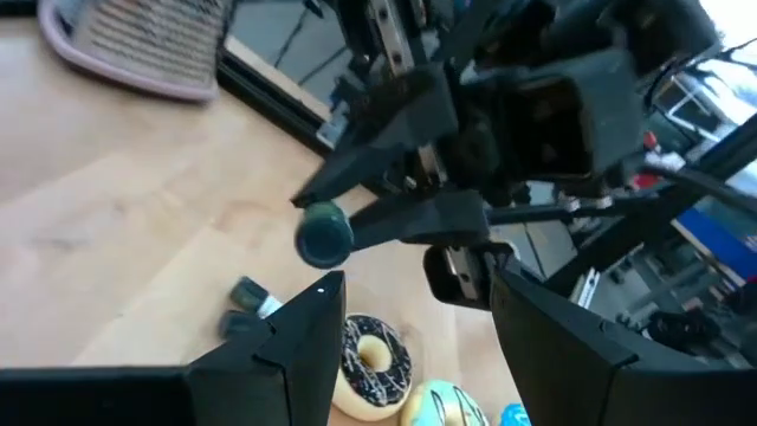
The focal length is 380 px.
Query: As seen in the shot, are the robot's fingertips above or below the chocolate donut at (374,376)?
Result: In the shot, the robot's fingertips are above the chocolate donut at (374,376).
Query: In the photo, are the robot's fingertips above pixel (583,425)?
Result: Yes.
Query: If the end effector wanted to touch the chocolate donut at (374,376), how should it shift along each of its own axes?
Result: 16 millimeters to the left, 150 millimeters down and 127 millimeters forward in the hand's frame.
